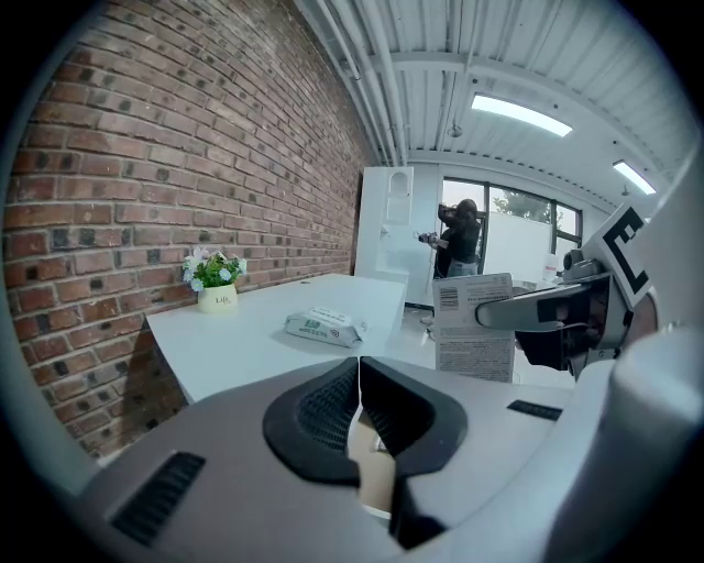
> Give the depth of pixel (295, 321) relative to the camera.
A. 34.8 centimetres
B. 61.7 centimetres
A
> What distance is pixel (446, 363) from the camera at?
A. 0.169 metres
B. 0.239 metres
A
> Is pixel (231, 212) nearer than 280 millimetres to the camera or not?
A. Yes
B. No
B
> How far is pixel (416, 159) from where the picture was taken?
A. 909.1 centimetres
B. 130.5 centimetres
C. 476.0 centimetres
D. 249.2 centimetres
D
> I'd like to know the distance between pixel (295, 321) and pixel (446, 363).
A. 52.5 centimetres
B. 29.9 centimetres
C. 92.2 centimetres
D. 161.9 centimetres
B
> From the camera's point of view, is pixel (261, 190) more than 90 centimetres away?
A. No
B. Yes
A
